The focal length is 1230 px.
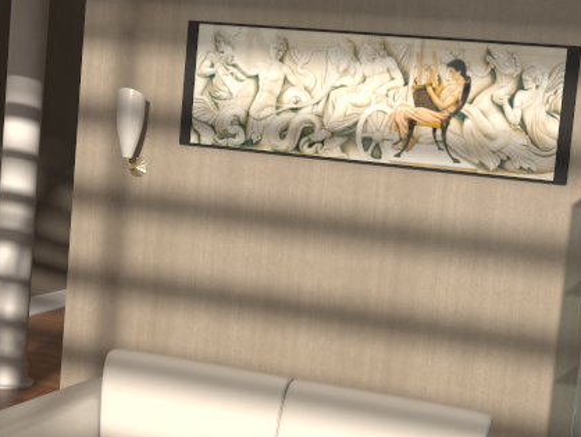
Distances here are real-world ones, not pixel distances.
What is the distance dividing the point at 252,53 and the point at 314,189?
0.58m

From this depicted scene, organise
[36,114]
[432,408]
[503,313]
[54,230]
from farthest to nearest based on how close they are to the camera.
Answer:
[54,230], [36,114], [503,313], [432,408]

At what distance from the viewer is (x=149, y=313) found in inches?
198

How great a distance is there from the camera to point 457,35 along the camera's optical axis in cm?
448

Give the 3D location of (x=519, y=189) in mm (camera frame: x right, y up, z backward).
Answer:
(824, 103, -4435)

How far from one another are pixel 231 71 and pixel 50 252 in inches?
183

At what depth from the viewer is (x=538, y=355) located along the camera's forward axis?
14.6 ft

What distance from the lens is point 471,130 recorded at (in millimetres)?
4471

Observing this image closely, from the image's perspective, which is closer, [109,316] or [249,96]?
[249,96]

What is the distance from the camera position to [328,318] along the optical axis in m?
4.74

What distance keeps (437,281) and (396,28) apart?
3.12 feet

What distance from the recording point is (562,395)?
14.5ft

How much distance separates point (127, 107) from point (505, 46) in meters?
1.48

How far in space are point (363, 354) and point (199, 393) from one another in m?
0.67

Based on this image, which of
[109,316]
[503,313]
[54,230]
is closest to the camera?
[503,313]

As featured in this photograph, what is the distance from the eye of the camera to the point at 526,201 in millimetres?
4427

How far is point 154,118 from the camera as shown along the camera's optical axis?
496 cm

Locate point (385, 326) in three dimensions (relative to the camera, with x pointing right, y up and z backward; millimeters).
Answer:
(360, -407, -4652)

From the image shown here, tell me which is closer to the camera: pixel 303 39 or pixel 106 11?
pixel 303 39

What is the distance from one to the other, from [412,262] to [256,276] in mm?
637

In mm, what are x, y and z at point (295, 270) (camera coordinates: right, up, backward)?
(19, -202, -4773)

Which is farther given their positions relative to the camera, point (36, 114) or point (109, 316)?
point (36, 114)

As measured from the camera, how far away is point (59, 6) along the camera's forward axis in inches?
348
